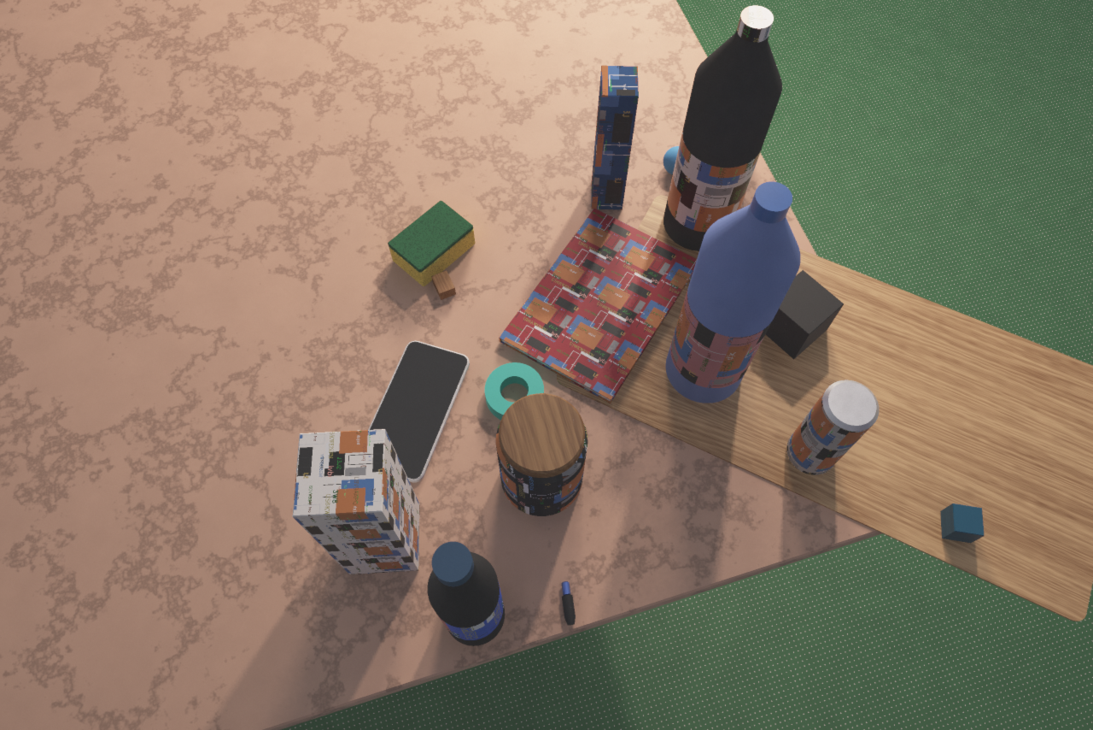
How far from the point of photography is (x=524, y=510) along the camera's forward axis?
2.742 ft

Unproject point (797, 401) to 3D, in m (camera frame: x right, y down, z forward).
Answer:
(0.283, 0.041, 0.906)

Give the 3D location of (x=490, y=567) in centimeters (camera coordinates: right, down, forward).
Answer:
(-4.7, 17.1, 68.0)

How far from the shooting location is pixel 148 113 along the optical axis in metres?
1.095

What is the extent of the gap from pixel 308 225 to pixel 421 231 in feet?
0.520

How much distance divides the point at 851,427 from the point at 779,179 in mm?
1590

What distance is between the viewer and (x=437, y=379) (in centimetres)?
90.9

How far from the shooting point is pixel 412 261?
3.101 ft

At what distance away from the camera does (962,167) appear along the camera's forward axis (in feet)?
7.268

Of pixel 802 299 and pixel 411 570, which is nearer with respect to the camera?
pixel 411 570

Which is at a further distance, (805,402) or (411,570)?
(805,402)

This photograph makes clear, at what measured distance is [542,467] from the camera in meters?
0.732

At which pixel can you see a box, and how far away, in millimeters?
(614,135), 906 millimeters

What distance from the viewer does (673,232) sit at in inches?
39.01

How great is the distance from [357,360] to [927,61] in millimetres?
2188

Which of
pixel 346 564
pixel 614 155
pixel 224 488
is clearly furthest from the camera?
pixel 614 155

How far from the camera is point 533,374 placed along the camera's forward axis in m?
0.900

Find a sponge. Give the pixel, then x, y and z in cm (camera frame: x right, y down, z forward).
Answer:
(432,243), at (-13.6, -14.5, 95.7)

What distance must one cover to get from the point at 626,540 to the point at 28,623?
602 mm
